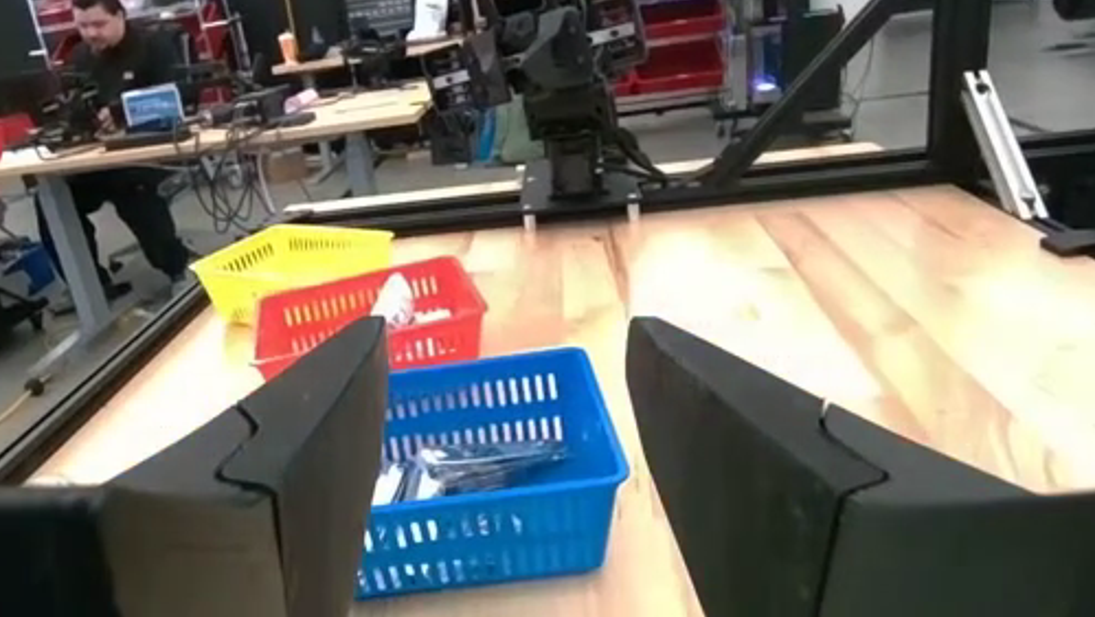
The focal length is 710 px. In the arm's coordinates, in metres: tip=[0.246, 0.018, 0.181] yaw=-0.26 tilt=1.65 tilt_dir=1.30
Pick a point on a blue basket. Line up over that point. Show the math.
Blue basket: at (494, 466)
Spot straight below the gripper: below the image
Offset right in the image ≈ -0.009 m
Offset up in the image ≈ 0.219 m
Image right, in the arm's axes = (cos(yaw), sin(yaw)) = (cos(-0.26), sin(-0.26)) = (0.966, -0.257)
Image up, in the arm's axes = (-sin(yaw), cos(yaw)) = (0.257, 0.966)
Move = offset right × image right + offset up × image up = -0.009 × (0.966, -0.257) + 0.219 × (0.257, 0.966) = (0.048, 0.214) m
New position = tip + move = (0.246, 0.018) + (0.048, 0.214) = (0.294, 0.232) m
Length of the move = √(0.048² + 0.214²) = 0.219 m
Already lined up (within 0.02 m)? 0.219 ≥ 0.02, so no
